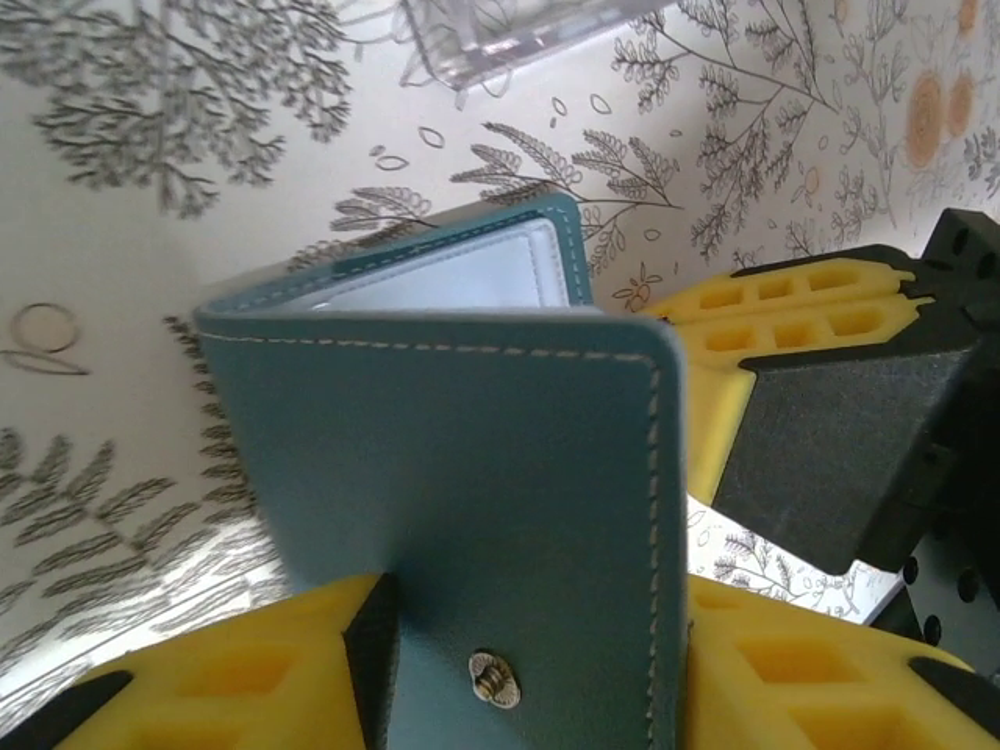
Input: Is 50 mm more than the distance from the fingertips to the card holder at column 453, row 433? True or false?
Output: true
